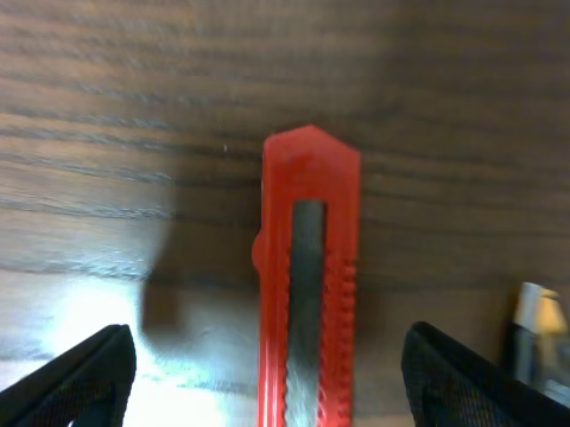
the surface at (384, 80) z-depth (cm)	10.3
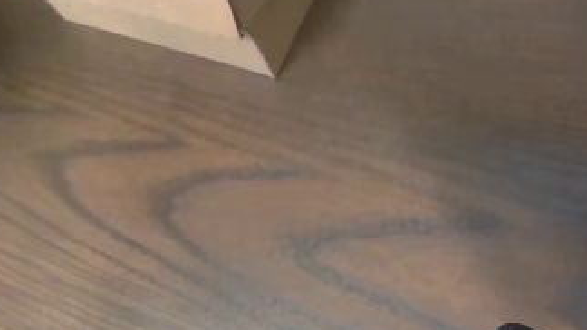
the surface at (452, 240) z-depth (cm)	33.2
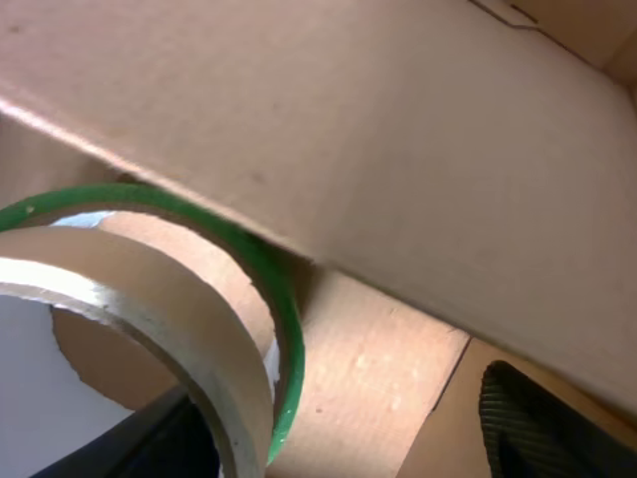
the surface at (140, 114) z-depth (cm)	6.5
